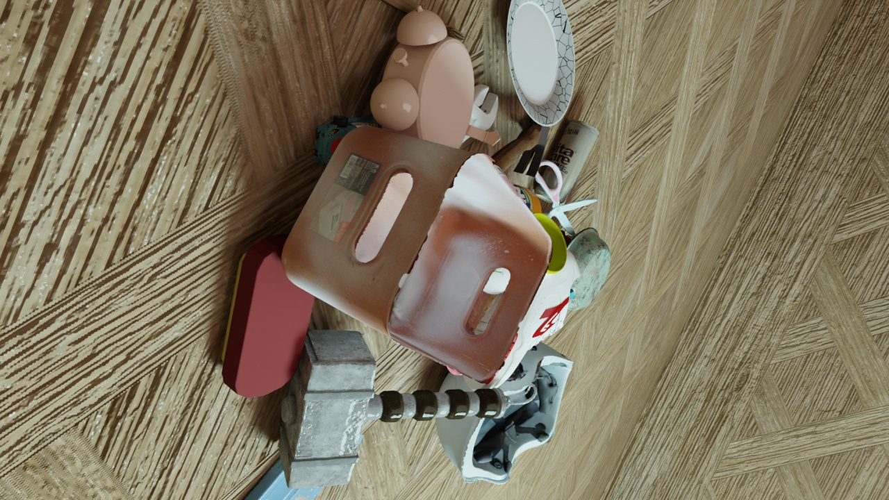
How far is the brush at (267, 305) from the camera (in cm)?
64.9
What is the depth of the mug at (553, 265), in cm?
83.7
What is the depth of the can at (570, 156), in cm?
104.6
